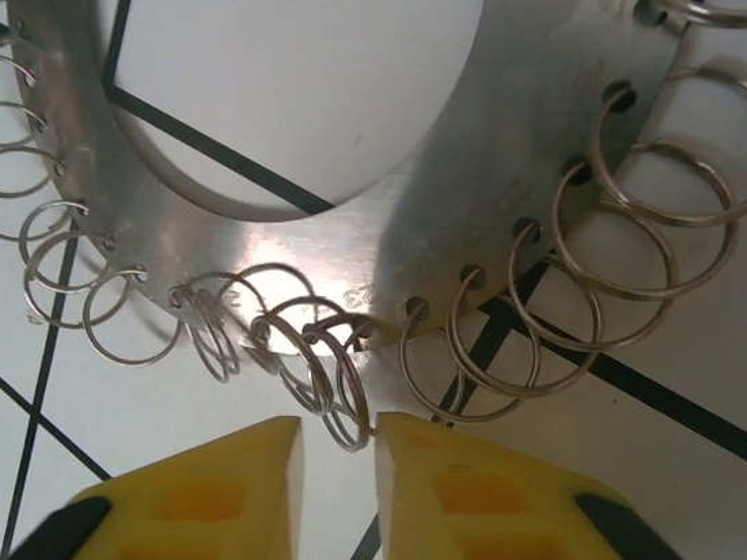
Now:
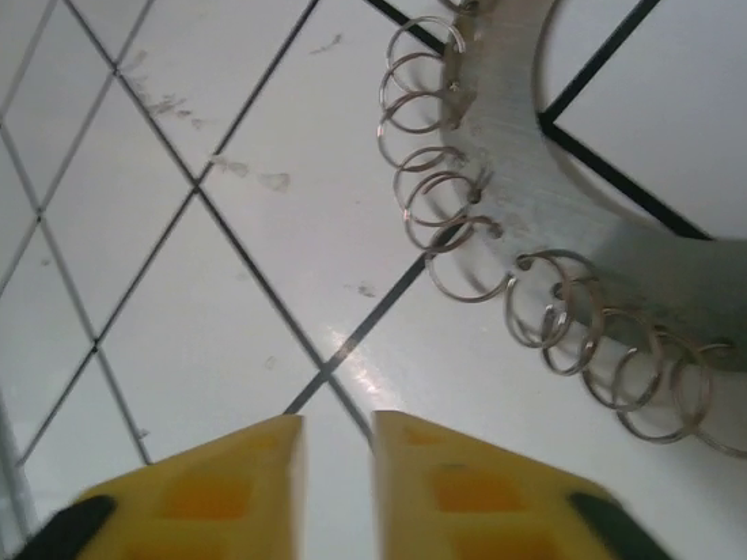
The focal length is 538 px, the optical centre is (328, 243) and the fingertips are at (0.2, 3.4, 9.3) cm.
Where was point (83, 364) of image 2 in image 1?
out of view
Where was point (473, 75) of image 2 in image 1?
[56, 107]
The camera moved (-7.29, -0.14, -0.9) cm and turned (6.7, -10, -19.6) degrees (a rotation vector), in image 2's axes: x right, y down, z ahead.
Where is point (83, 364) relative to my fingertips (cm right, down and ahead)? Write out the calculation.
In image 1: out of view, so can't triangulate
Depth by eye: about 26.6 cm
Right of the camera = (x - centre x) * depth / focal length = (83 - 328) * 26.6 / 538 = -12.1 cm
Down from the camera = (y - centre y) * depth / focal length = (364 - 243) * 26.6 / 538 = 6.0 cm
Offset = (right, down, depth) - fingertips = (-12.1, 6.0, 26.6) - (0.2, 3.4, 9.3) = (-12.3, 2.6, 17.3) cm
Between the fingers? no
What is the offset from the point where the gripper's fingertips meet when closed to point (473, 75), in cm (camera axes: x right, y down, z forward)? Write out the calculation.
In image 1: (56, 107)
Lens distortion: small
Without the rotation = (56, 107) rotated by (-6.7, 10, 19.6) degrees = (214, 117)
Shift in x = 214 - 473 = -259 px
Pixels from centre = 214 - 328 = -114 px
Depth = (focal length * move right - pixels from centre * move ahead) / shift = (538 * (-7.29) - (-114) * (-0.9)) / (-259) = (-3922.02 - 102.6) / (-259) = -4024.62 / (-259) = 15.5 cm
Right of the camera = (x - centre x) * depth / focal length = (473 - 328) * 15.5 / 538 = 4.2 cm
Down from the camera = (y - centre y) * depth / focal length = (75 - 243) * 15.5 / 538 = -4.8 cm
Offset = (right, down, depth) - fingertips = (4.2, -4.8, 15.5) - (0.2, 3.4, 9.3) = (4.0, -8.2, 6.2) cm
Between the fingers? no
